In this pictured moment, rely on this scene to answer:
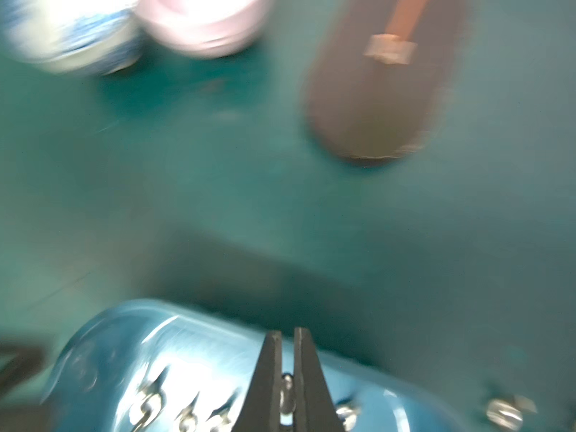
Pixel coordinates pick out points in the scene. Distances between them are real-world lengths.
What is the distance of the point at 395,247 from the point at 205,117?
22.0 cm

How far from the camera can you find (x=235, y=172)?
234mm

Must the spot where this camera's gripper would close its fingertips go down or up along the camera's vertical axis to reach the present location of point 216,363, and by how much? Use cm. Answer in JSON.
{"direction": "down", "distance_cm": 6.0}

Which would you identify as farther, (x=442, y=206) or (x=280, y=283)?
(x=442, y=206)

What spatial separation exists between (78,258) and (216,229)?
0.129m

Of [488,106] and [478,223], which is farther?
[488,106]

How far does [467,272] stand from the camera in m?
0.226

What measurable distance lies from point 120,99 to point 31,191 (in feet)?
0.399

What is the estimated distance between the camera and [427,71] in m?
0.249

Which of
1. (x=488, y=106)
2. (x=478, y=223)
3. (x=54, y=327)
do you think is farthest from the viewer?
(x=488, y=106)

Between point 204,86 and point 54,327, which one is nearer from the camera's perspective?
point 54,327

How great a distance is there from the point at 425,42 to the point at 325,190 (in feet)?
0.579

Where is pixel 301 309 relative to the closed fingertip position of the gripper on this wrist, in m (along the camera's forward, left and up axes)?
(0.115, -0.013, -0.024)

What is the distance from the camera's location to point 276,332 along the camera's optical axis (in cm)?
9.0

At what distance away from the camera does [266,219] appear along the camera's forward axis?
0.225 meters

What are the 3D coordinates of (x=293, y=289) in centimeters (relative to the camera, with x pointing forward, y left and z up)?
(21.3, -0.4, -6.0)

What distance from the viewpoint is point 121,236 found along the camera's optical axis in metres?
0.213

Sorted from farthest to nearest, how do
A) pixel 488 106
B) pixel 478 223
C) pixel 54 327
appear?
pixel 488 106 → pixel 478 223 → pixel 54 327

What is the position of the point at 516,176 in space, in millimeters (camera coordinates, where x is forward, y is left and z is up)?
(251, -217, 36)

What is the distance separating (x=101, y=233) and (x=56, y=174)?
0.079 m

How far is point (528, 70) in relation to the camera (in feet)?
0.919

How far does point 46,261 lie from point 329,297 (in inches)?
10.17

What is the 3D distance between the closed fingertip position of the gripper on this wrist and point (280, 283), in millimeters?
119

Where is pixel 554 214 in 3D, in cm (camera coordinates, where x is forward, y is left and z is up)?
(24.4, -24.4, 0.1)

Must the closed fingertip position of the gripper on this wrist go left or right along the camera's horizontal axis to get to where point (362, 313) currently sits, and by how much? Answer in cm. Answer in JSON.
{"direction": "right", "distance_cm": 6.5}

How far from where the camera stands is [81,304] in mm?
198

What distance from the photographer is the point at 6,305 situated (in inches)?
7.63
